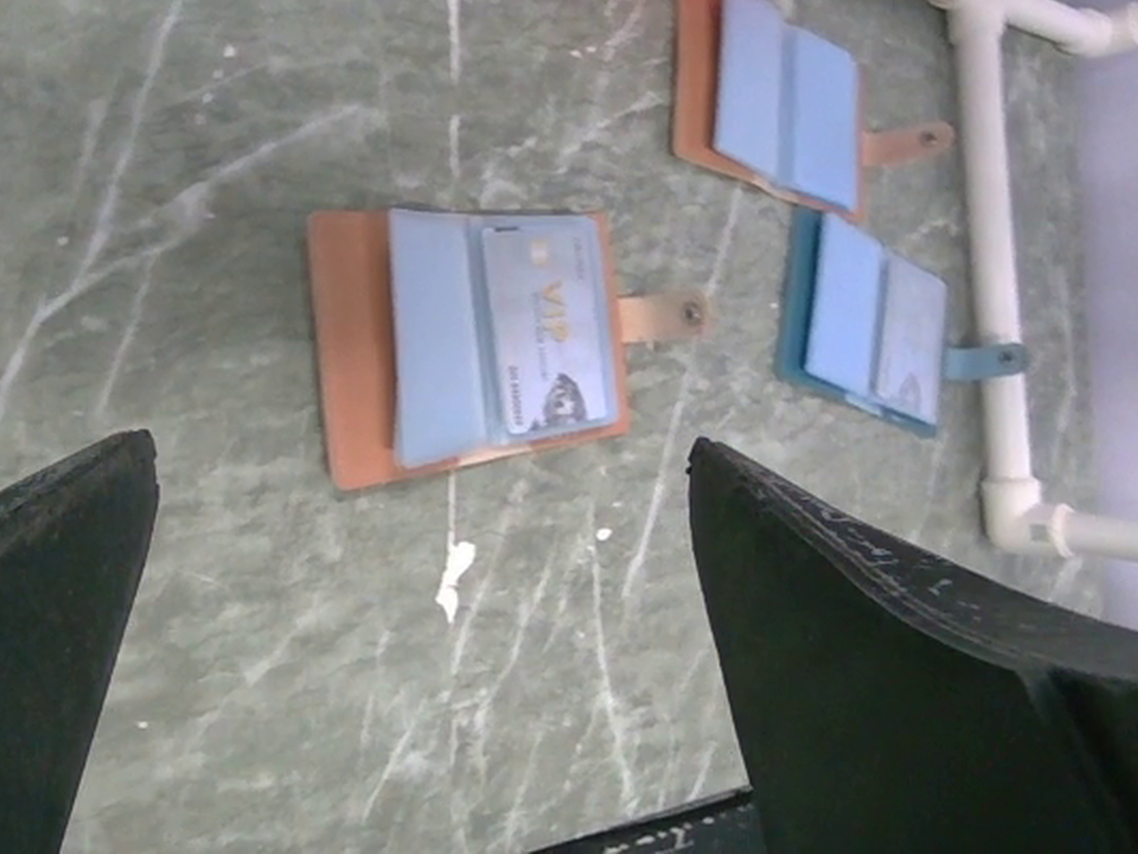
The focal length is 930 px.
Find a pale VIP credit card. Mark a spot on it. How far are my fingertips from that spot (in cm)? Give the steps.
Where the fingertips would meet: at (418, 455), depth ≈ 14.9 cm
Pale VIP credit card: at (543, 278), depth ≈ 40.2 cm
Ahead = object depth - fingertip depth = 40.2 - 14.9 = 25.3 cm
Right of the fingertips ≈ 4.4 cm
Down from the fingertips ≈ -4.7 cm
Total distance = sqrt(ahead^2 + right^2 + down^2) = sqrt(25.3^2 + 4.4^2 + (-4.7)^2) = 26.1 cm
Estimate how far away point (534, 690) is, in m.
0.40
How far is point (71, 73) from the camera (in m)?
0.31
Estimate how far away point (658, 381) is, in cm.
45.5
